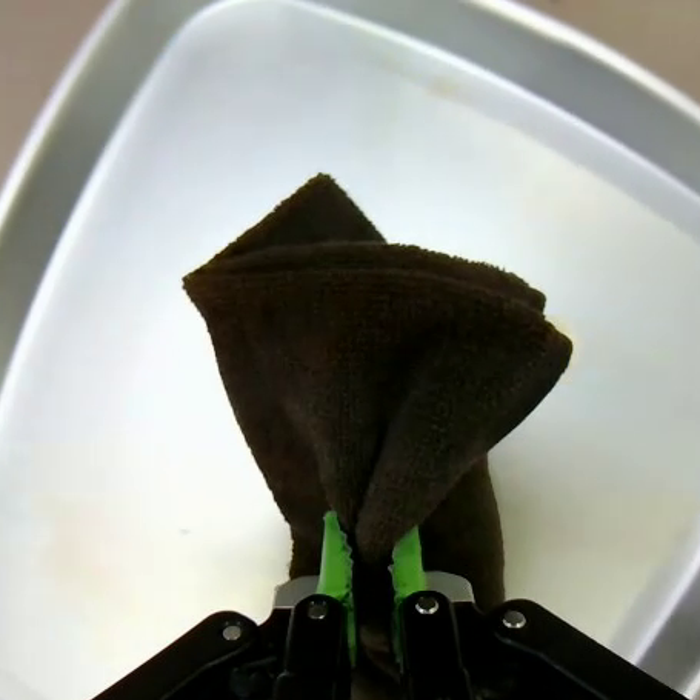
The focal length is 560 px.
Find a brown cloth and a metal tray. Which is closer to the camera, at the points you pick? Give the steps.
Brown cloth: at (379, 362), depth ≈ 11.5 cm
Metal tray: at (90, 508), depth ≈ 18.5 cm
Comparison: 11.5 < 18.5
Closer to the camera: brown cloth
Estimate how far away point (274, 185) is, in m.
0.175
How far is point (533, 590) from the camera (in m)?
0.179
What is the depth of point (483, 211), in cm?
17.1
